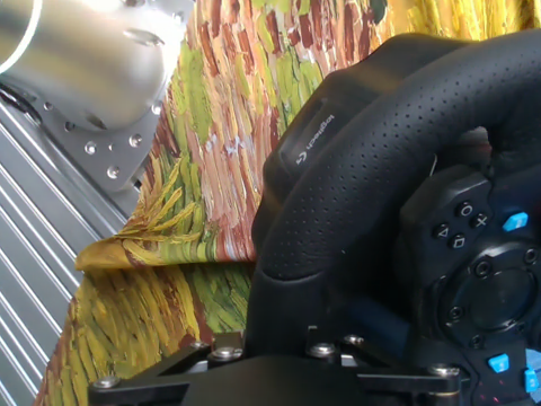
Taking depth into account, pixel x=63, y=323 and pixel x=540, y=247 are 55.8 cm apart.
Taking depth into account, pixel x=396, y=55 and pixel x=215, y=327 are 31.8 cm apart.
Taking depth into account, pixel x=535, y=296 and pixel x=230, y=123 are 35.9 cm apart.
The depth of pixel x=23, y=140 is 67.8 cm.
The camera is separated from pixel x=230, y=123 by 53.7 cm.
